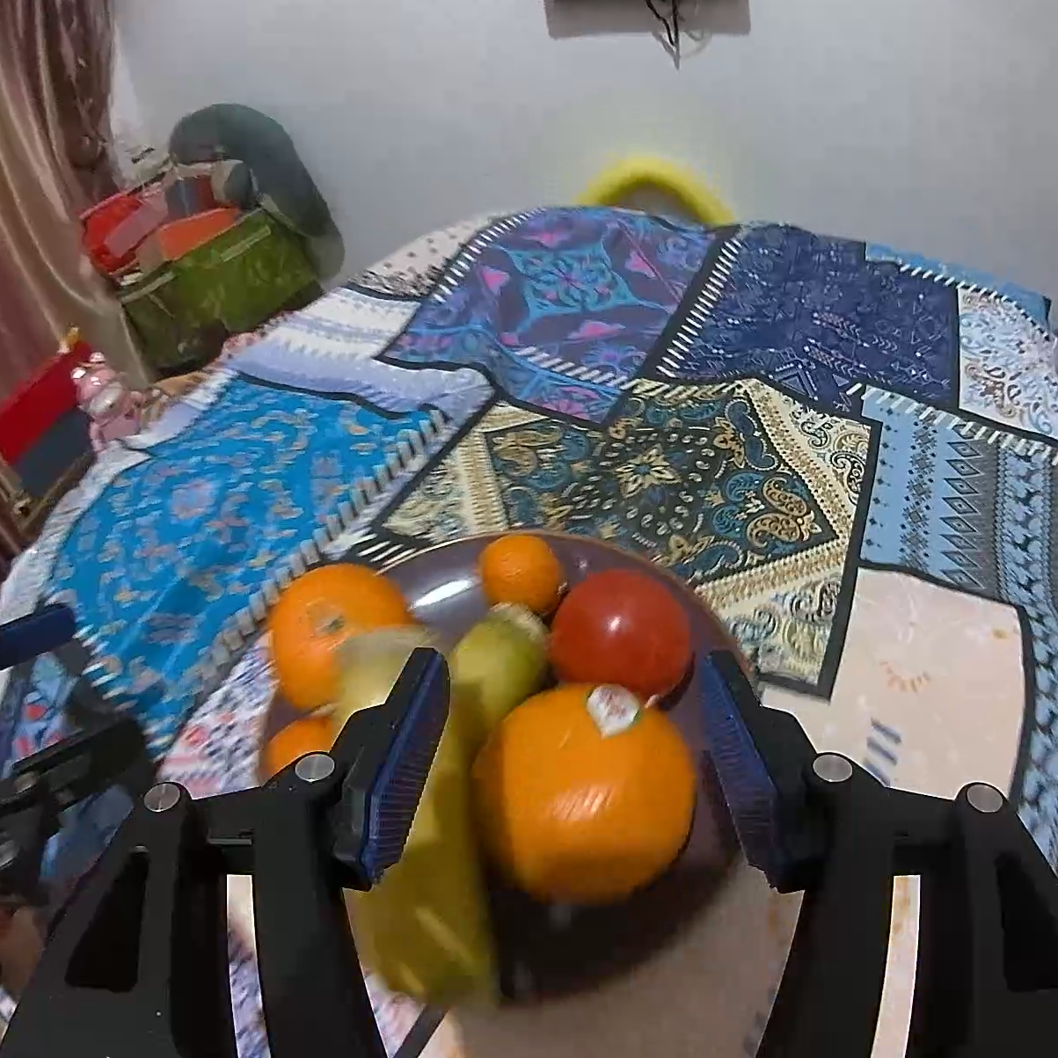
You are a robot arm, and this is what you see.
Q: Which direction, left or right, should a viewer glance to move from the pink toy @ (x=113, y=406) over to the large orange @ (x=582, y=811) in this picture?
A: Right
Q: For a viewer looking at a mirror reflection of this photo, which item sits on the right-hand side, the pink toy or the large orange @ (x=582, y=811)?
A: The pink toy
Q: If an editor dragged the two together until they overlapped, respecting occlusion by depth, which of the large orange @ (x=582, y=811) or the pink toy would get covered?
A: The pink toy
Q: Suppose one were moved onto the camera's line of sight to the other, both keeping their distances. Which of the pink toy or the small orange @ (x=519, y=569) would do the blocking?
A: The small orange
